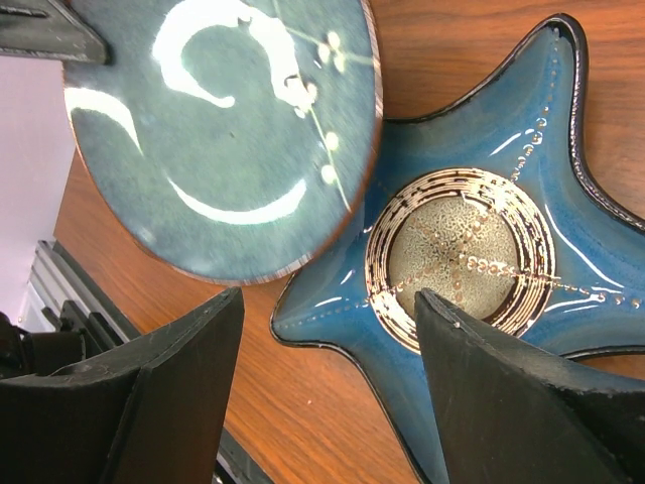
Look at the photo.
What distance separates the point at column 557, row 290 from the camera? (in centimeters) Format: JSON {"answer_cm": 18.1}
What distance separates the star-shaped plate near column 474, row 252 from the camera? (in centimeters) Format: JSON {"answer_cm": 20.8}
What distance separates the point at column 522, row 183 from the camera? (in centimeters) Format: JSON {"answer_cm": 19.5}
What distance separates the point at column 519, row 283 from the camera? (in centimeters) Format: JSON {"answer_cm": 19.2}
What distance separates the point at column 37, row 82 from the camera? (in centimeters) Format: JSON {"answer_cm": 58.7}
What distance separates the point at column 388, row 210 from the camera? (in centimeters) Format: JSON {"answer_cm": 24.2}
